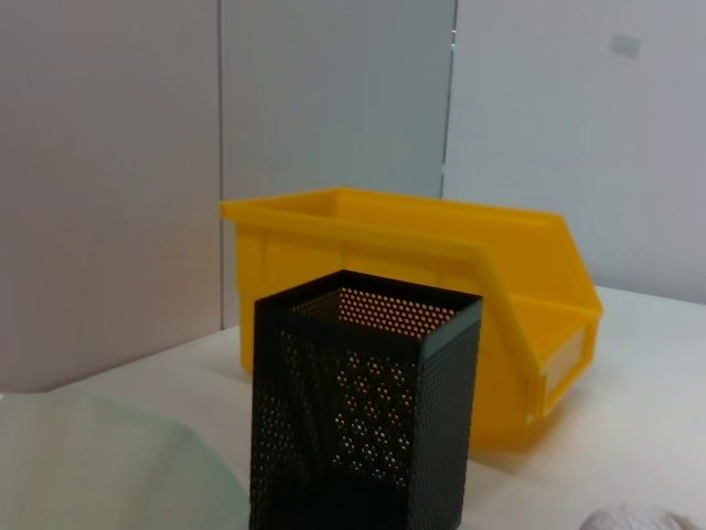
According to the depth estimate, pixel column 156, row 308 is 0.494 m from the camera.
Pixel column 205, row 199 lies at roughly 0.518 m from the camera.
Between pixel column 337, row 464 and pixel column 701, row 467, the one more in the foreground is pixel column 337, row 464.
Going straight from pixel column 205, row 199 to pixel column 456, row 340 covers 0.307 m.
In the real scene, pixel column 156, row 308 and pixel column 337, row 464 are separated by 0.279 m, point to point.
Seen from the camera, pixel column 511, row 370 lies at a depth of 0.351 m.
